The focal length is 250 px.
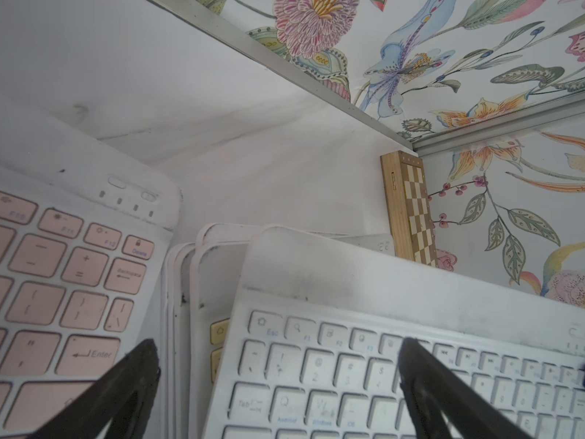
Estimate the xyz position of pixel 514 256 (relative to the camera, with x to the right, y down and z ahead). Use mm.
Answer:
(448, 69, 523)

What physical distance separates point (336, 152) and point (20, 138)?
0.26m

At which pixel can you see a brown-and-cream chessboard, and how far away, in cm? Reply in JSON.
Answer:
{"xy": [410, 205], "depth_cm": 38.8}

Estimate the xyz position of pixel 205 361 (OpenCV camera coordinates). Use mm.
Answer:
(-40, 61, 111)

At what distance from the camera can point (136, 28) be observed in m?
0.14

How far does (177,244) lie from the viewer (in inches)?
5.58

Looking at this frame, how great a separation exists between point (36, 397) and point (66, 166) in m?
0.09

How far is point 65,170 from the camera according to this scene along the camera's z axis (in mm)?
107

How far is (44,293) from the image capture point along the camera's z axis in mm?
98

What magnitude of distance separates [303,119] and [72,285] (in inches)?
8.80

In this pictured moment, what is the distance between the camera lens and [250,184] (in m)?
0.19

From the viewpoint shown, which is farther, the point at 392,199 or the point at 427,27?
the point at 392,199

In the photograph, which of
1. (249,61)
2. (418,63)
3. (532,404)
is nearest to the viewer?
(532,404)

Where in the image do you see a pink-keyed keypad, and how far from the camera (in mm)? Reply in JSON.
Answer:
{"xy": [27, 273], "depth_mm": 96}

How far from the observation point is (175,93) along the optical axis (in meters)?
0.15

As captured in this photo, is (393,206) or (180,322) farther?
(393,206)

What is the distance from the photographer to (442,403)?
0.244ft

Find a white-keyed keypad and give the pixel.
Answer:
(388, 342)

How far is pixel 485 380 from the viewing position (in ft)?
0.45

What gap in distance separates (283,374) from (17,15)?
0.641ft
